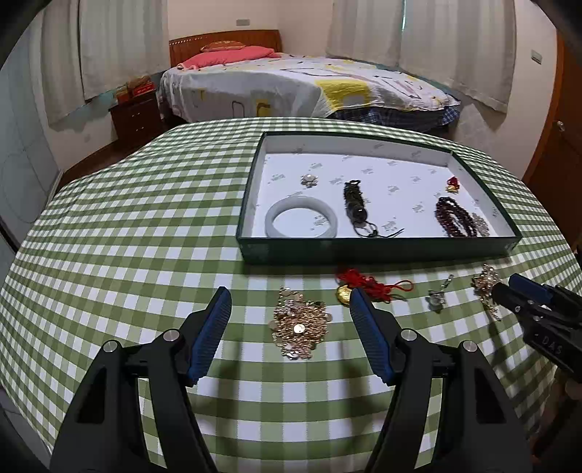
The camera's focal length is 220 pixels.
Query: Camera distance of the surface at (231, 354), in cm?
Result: 13.7 centimeters
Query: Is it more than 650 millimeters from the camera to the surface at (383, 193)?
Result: no
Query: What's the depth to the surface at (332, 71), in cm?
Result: 71.4 centimeters
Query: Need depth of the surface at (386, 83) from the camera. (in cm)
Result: 78.3 centimeters
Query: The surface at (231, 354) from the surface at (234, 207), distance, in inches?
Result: 6.1 inches
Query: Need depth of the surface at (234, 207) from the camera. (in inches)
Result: 9.5 inches
